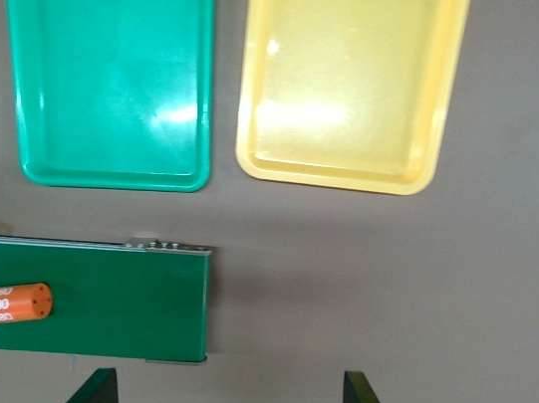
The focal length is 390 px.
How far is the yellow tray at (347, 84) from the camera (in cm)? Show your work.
True span ≈ 26.6 cm
Opposite edges: (243, 79), (448, 98)
Apparent span = √((448 − 243)² + (98 − 79)²) = 206 px
Depth = focal length × true span ÷ apparent span = 390 × 26.6 ÷ 206 = 50.4 cm
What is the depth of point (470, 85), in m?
0.513
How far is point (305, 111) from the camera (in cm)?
52.0
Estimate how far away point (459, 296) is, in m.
0.575
